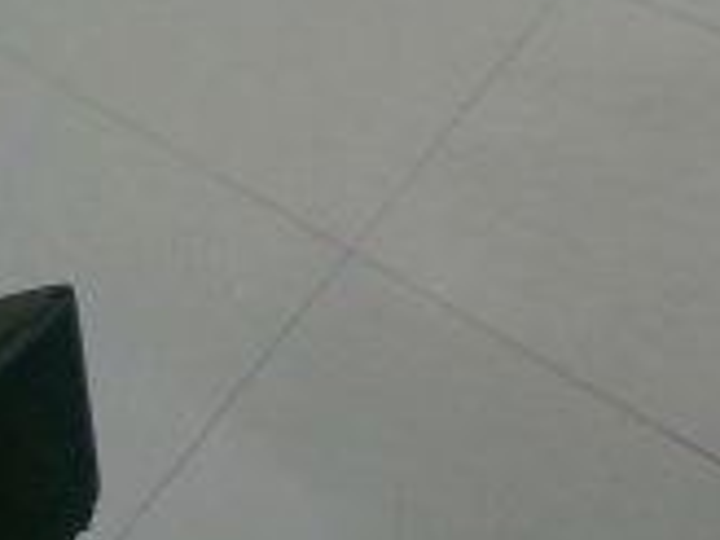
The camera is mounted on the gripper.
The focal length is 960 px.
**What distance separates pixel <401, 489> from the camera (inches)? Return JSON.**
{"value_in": 7.2}

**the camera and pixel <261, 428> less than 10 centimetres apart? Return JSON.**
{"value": false}

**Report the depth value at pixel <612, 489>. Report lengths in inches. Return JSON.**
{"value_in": 6.8}

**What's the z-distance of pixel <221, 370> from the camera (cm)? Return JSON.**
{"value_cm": 20.5}

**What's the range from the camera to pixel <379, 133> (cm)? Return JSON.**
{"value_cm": 22.5}

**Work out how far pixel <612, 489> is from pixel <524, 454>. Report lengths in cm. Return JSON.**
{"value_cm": 1.8}

